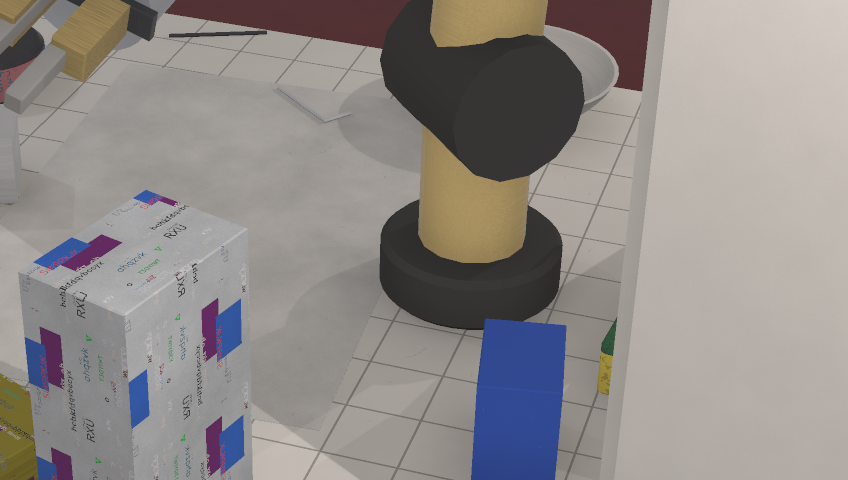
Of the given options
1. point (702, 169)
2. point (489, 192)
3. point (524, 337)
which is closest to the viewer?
point (702, 169)

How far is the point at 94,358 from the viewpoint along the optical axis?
32.48 inches

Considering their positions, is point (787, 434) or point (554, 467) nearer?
point (787, 434)

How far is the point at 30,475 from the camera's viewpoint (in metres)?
0.955

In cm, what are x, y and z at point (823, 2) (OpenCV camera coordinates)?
(14.6, -8.7, 66.7)

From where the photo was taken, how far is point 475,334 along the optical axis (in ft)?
3.575

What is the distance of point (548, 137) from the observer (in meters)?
1.046

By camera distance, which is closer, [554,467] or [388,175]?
[554,467]

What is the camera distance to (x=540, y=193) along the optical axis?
1.233 meters

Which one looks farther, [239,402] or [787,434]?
[239,402]

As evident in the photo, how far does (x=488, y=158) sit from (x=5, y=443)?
1.011ft

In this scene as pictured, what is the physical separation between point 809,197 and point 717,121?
46 mm

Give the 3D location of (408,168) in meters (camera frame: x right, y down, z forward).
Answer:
(-0.011, -0.049, 1.255)

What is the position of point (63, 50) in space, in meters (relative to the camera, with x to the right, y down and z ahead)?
(-0.186, -0.098, 0.940)

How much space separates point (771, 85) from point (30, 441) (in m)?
0.453

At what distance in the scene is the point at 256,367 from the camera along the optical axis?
105.3 cm

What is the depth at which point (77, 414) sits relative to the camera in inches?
33.49

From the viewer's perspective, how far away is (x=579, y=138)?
130.1 cm

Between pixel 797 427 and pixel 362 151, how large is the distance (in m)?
0.567

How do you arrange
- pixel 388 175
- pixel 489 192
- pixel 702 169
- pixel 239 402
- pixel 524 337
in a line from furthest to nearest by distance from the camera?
pixel 388 175
pixel 489 192
pixel 524 337
pixel 239 402
pixel 702 169

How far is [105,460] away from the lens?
855 mm

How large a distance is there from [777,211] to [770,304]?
43 millimetres

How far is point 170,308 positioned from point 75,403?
6.7 cm
